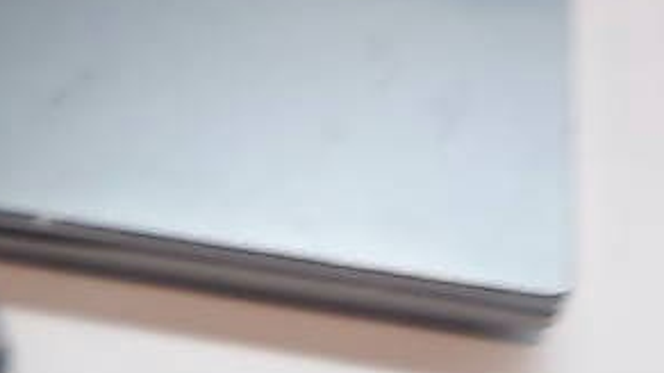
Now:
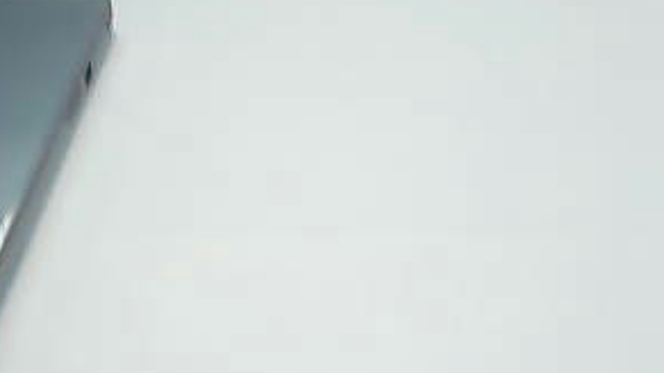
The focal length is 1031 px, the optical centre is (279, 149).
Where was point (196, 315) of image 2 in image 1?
out of view
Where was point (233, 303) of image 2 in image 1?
out of view
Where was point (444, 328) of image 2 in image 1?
out of view
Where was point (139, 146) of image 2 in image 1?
[643, 17]
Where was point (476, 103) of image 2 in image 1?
out of view
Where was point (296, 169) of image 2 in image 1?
out of view
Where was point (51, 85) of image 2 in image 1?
out of view
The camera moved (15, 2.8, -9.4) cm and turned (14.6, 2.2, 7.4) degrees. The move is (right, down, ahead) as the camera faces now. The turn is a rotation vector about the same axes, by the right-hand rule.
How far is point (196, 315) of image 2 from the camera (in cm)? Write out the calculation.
Same point in image 1: out of view, so can't triangulate
Depth by eye ≈ 32.2 cm
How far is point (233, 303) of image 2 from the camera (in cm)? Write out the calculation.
Same point in image 1: out of view, so can't triangulate
Depth by eye ≈ 32.7 cm
